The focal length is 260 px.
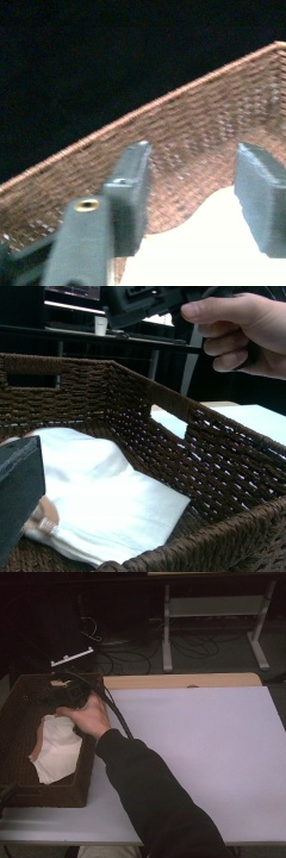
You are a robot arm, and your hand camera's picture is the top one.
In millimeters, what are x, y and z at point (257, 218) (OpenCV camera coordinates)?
(35, 23, 76)

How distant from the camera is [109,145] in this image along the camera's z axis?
0.287 meters

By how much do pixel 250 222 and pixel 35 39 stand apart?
2.719 feet

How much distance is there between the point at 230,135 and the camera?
0.348 metres

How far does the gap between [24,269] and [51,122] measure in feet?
2.974

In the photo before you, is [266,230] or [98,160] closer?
[266,230]

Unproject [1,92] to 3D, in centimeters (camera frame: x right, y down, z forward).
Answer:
(-42.1, -15.2, 81.6)

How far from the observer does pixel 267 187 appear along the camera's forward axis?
0.069 meters

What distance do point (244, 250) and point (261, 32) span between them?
0.988 metres

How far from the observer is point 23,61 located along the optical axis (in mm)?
788

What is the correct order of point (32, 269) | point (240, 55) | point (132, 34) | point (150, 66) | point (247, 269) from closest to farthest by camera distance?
1. point (32, 269)
2. point (247, 269)
3. point (132, 34)
4. point (150, 66)
5. point (240, 55)

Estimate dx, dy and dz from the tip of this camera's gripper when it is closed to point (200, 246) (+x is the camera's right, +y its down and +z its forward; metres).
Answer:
(0.043, 0.104, 0.161)

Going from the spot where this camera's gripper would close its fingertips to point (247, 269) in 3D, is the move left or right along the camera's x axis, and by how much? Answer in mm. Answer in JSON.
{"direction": "right", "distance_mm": 80}

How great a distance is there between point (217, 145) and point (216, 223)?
11.5 centimetres

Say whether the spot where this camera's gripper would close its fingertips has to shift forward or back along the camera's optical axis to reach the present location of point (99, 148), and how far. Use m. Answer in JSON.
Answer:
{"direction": "forward", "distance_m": 0.175}

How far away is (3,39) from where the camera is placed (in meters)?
0.744

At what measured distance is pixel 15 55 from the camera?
772 millimetres

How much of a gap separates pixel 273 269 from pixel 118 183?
22.7cm

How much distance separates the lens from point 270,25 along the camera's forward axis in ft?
3.215

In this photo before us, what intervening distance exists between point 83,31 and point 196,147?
0.616 m

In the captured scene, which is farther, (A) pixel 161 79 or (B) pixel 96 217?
(A) pixel 161 79

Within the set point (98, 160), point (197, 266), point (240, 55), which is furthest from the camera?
point (240, 55)

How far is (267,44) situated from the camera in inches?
40.46

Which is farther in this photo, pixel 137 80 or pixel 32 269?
pixel 137 80

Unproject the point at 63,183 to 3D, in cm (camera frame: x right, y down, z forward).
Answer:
(-8.7, 4.6, 29.8)

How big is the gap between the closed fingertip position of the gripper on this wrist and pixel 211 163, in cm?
23.8

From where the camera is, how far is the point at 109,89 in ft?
3.015
